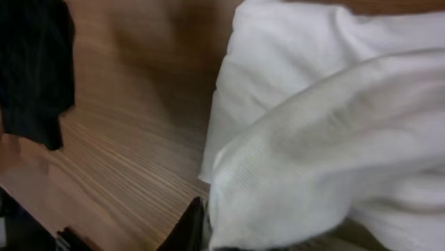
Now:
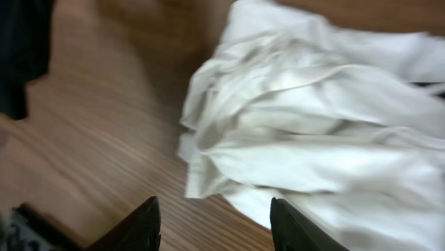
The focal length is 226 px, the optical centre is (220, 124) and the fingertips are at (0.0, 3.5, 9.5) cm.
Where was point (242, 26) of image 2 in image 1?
[247, 32]
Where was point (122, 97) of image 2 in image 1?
[139, 122]
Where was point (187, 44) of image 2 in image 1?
[192, 59]
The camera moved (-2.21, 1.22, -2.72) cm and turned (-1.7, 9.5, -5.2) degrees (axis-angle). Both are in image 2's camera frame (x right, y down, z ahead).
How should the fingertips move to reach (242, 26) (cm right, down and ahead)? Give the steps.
Match in image 1: (247, 32)
Lens distortion: small
Without the rotation = (247, 32) rotated by (1.7, -9.5, 5.2) degrees = (218, 26)
Shift in x = 218 - 242 = -24 px
Pixels from centre = 218 - 220 = -2 px
Depth = (focal length · move right - pixels from centre · move ahead) / shift = (226 · (-2.21) - (-2) · (-2.72)) / (-24) = (-499.46 - 5.44) / (-24) = -504.9 / (-24) = 21.0 cm
Right of the camera = (x - centre x) · depth / focal length = (242 - 220) · 21.0 / 226 = 2.0 cm
Down from the camera = (y - centre y) · depth / focal length = (26 - 124) · 21.0 / 226 = -9.1 cm
From the fingertips = (right, down, depth) - fingertips = (2.0, -9.1, 21.0) - (0.0, 3.5, 9.5) = (2.0, -12.6, 11.5) cm
Between the fingers? no
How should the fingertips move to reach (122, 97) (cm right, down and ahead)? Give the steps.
Match in image 1: (139, 122)
Lens distortion: small
Without the rotation = (139, 122) rotated by (1.7, -9.5, 5.2) degrees = (94, 105)
Shift in x = 94 - 122 = -28 px
Pixels from centre = 94 - 220 = -126 px
Depth = (focal length · move right - pixels from centre · move ahead) / shift = (226 · (-2.21) - (-126) · (-2.72)) / (-28) = (-499.46 - 342.72) / (-28) = -842.18 / (-28) = 30.1 cm
Right of the camera = (x - centre x) · depth / focal length = (122 - 220) · 30.1 / 226 = -13.1 cm
Down from the camera = (y - centre y) · depth / focal length = (97 - 124) · 30.1 / 226 = -3.6 cm
From the fingertips = (right, down, depth) - fingertips = (-13.1, -3.6, 30.1) - (0.0, 3.5, 9.5) = (-13.1, -7.1, 20.6) cm
Between the fingers? no
